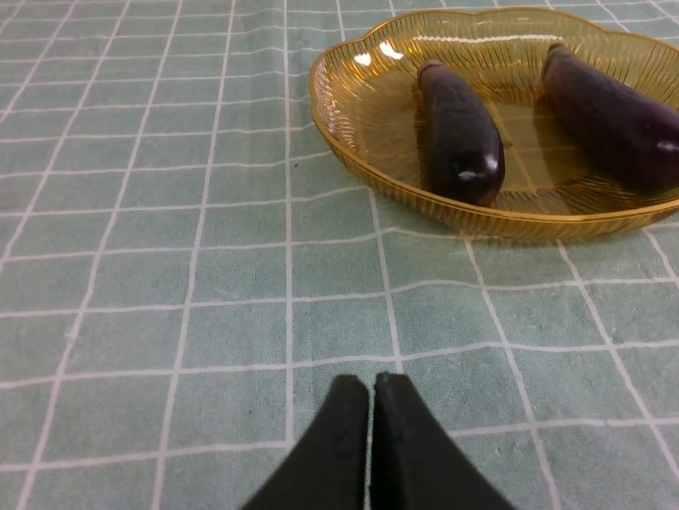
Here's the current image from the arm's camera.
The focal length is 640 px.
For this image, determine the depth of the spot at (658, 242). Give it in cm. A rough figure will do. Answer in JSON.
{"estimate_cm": 33}
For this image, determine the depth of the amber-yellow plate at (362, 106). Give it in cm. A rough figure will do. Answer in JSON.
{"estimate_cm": 43}
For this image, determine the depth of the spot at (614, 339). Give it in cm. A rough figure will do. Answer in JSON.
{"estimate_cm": 28}
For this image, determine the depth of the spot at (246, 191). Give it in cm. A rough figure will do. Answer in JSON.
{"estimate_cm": 37}
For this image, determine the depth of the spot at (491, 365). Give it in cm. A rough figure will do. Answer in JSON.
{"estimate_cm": 27}
